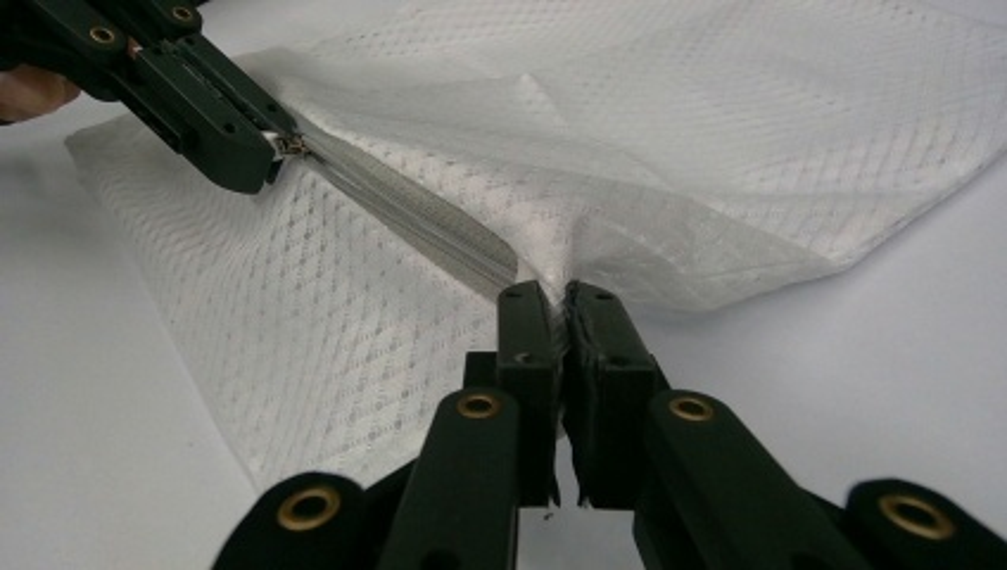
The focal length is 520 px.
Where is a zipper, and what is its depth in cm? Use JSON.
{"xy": [457, 243], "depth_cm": 14.2}
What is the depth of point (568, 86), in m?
0.25
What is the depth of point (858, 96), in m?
0.22
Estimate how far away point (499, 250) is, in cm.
13.3
